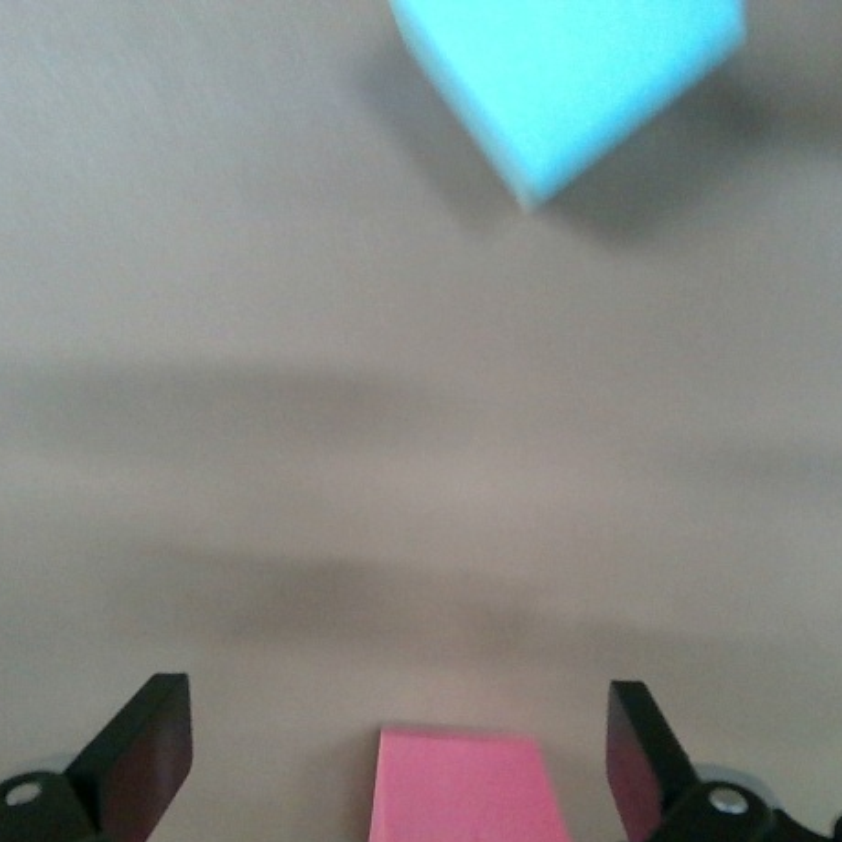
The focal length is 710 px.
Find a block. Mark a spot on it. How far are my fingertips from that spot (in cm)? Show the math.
Where the fingertips would meet: at (400, 715), depth ≈ 16.4 cm
Block: at (465, 806), depth ≈ 23.3 cm
Ahead = object depth − fingertip depth = 23.3 − 16.4 = 6.9 cm
Right of the fingertips ≈ 1.7 cm
Down from the fingertips ≈ 5.6 cm
Total distance = √(ahead² + right² + down²) = √(6.9² + 1.7² + 5.6²) = 9.0 cm
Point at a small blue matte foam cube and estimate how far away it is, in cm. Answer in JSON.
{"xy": [551, 81], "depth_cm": 15.7}
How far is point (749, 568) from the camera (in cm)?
24.6
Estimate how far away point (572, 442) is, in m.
0.24
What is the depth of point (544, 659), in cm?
25.9
